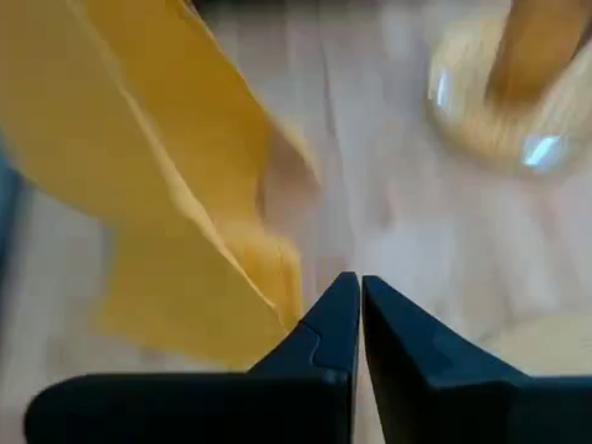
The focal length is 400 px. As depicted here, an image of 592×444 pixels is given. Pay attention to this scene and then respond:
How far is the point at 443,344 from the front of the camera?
0.07 metres

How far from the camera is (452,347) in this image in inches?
2.52

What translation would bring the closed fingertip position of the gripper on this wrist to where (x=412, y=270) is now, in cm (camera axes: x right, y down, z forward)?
(10.1, 3.0, 29.1)

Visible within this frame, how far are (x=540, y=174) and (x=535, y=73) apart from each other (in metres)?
0.11

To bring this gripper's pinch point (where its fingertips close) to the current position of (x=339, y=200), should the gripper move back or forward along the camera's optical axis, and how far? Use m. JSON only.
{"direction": "forward", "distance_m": 0.333}

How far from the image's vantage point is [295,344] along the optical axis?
0.217ft

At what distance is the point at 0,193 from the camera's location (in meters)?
0.49

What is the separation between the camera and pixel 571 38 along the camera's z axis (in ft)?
1.13

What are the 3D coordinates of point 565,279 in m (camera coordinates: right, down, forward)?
(0.267, 0.057, 0.376)

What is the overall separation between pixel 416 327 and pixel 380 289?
21mm

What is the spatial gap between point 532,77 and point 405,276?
244 mm

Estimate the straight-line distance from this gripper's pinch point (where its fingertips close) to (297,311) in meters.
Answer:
0.29

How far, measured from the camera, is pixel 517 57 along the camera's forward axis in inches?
15.51

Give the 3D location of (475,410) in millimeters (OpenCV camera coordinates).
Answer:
(20, 21, 43)

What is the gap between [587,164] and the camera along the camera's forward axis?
1.347ft

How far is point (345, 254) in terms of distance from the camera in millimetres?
414

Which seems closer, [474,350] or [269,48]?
[474,350]

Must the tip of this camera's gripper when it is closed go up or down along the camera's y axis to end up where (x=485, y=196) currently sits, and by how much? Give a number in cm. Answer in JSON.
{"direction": "up", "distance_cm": 4.7}

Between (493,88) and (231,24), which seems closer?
(493,88)

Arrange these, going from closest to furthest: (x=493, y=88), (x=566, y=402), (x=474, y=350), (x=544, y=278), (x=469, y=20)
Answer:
(x=566, y=402)
(x=474, y=350)
(x=544, y=278)
(x=493, y=88)
(x=469, y=20)

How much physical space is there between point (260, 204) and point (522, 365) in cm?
30.3

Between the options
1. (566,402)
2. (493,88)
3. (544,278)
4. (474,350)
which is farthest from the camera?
(493,88)

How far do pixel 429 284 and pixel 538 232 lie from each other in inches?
5.10

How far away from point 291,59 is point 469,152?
262mm

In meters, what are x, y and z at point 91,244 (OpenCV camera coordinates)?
(-0.224, 0.025, 0.453)

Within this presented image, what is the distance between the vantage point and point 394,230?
1.376ft

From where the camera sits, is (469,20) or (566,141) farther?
(469,20)
